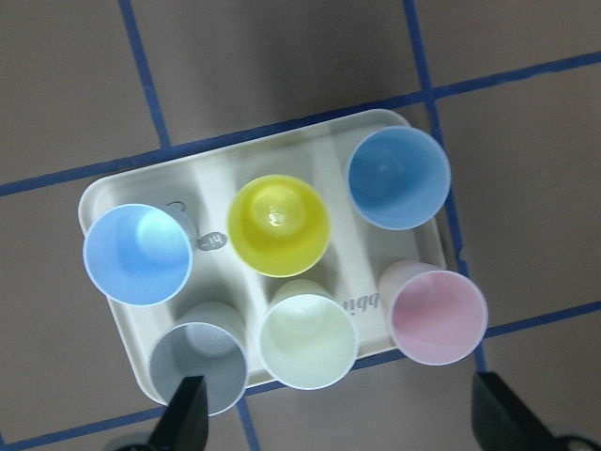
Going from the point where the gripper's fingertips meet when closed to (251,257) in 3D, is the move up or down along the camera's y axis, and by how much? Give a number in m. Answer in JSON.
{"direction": "up", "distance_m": 0.033}

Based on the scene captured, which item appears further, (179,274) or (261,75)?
(261,75)

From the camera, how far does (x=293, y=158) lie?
0.379 m

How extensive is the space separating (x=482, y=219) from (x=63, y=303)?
387mm

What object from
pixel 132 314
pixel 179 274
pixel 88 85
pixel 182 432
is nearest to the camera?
pixel 182 432

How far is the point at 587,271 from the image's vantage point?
41.1 cm

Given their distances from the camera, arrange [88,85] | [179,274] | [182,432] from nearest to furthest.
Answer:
1. [182,432]
2. [179,274]
3. [88,85]

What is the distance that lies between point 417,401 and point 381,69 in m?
0.311

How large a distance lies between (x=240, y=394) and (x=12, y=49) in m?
0.338

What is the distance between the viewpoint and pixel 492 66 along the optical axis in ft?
1.247

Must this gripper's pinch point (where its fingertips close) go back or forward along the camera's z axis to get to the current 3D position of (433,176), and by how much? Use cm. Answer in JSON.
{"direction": "forward", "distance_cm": 16.3}

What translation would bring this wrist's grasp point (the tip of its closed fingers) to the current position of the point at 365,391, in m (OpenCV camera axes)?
(0.047, 0.101, 0.256)

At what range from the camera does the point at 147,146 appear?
1.229ft

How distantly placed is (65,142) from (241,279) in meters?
0.192

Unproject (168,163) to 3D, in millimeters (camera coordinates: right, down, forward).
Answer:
(-117, -52, 372)

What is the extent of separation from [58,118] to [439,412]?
1.443 ft

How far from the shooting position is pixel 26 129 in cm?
36.8

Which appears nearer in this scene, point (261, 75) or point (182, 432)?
point (182, 432)

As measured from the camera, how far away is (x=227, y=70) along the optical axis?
0.370m

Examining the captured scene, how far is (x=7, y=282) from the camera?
1.261 ft

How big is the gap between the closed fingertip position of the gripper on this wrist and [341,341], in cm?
18.2

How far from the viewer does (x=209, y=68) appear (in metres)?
0.369

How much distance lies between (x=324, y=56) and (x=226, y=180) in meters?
0.136

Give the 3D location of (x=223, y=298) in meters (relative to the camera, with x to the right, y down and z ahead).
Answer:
(-0.073, 0.066, 0.391)

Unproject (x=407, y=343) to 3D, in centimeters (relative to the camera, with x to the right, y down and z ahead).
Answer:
(7.9, 9.1, 33.4)

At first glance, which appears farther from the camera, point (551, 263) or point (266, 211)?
point (551, 263)

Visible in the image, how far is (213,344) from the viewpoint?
1.296 feet
